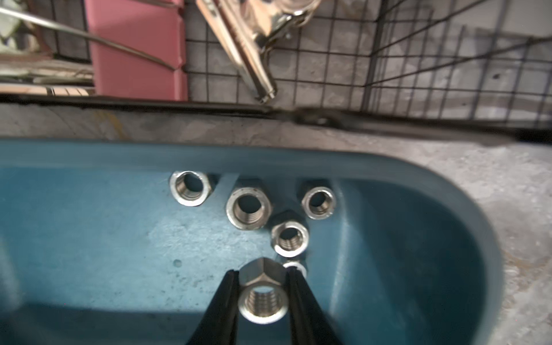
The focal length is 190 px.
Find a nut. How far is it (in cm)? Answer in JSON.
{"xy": [263, 296], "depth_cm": 9.1}
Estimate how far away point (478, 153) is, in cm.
11.5
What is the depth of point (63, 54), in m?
0.092
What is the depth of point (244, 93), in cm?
10.0
